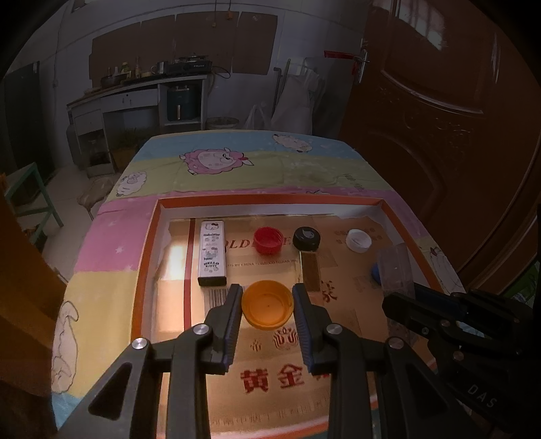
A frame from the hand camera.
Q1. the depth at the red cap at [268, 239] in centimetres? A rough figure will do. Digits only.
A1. 21

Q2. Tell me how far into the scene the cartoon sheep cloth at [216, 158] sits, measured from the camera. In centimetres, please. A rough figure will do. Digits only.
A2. 35

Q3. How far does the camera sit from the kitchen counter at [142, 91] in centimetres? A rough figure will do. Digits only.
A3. 97

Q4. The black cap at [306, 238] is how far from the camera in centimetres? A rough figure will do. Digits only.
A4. 22

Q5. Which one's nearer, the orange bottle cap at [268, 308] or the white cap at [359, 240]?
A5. orange bottle cap

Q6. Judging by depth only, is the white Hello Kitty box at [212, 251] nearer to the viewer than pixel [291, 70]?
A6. Yes

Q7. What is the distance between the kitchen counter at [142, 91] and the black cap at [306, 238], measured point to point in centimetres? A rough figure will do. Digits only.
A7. 155

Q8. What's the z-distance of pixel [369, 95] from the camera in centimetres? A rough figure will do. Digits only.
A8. 66

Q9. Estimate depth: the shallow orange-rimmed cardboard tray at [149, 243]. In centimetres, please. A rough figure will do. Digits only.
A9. 17

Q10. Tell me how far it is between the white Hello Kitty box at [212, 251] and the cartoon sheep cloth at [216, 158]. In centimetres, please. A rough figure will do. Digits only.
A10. 23

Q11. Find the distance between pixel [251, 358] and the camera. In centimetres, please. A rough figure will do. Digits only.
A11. 14

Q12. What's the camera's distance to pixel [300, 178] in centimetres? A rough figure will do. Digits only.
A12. 33

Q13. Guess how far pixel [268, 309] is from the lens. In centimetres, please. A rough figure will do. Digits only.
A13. 12

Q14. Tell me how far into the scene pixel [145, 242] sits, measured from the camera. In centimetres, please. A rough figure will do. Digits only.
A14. 16

